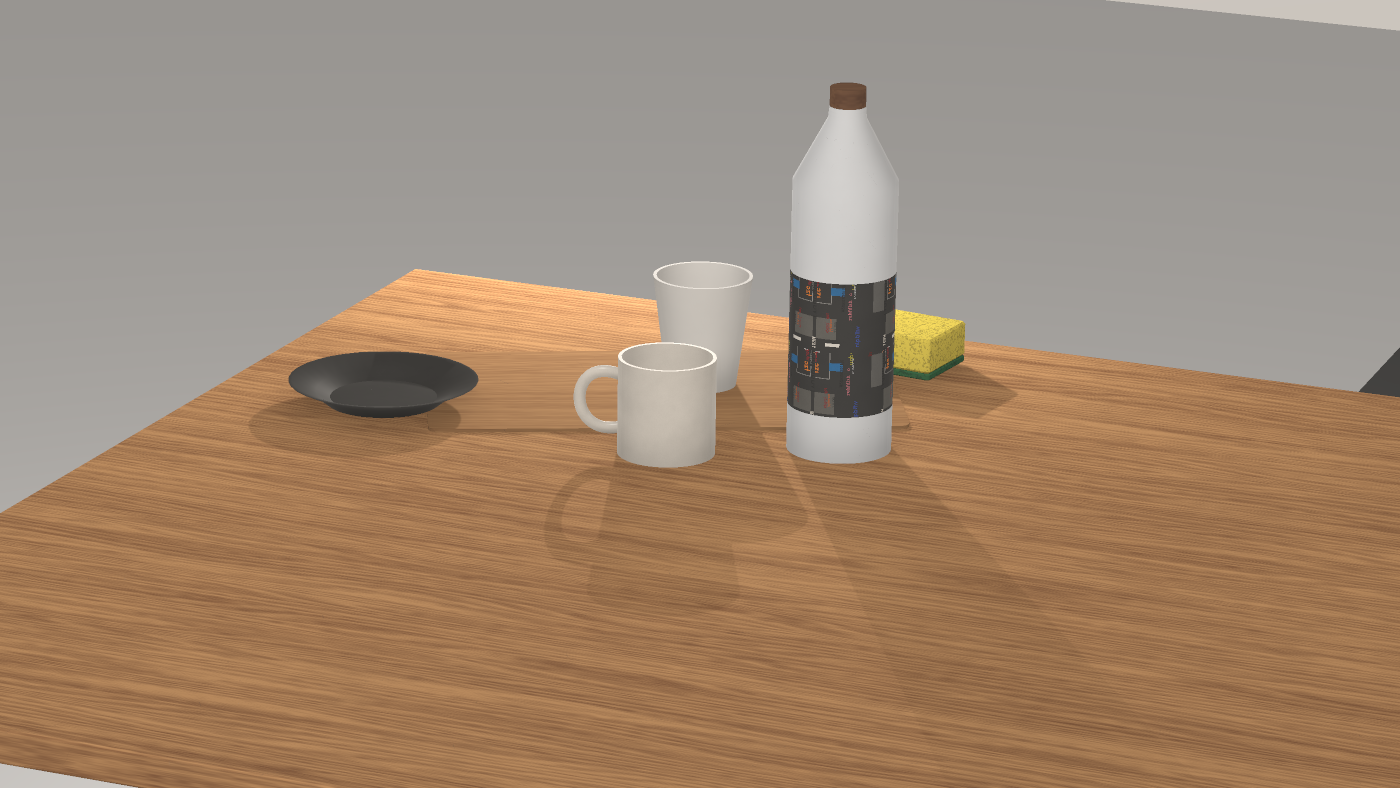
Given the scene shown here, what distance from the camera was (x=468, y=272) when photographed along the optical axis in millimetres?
7028

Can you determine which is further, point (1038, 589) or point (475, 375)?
point (475, 375)

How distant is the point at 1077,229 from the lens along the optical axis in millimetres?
7305

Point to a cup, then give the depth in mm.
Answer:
(705, 310), 4187 mm

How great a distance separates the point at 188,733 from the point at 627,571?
469mm

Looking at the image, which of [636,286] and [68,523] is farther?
[636,286]

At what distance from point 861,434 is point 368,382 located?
0.457 metres

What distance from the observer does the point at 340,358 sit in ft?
13.910

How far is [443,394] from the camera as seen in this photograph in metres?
4.183

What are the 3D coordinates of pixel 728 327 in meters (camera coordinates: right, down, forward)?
(0.025, -0.057, 4.202)

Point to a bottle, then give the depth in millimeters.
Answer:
(842, 290), 4007 millimeters

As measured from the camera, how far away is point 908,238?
7241mm

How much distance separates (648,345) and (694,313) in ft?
0.385

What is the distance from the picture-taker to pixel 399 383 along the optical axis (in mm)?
4220

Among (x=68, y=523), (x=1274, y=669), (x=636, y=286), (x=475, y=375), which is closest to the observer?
(x=1274, y=669)

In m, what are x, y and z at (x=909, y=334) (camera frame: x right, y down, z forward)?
(0.183, -0.052, 4.272)

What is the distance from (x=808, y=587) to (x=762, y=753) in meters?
0.349

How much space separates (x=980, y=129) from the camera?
787.1cm

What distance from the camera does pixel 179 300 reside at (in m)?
6.867
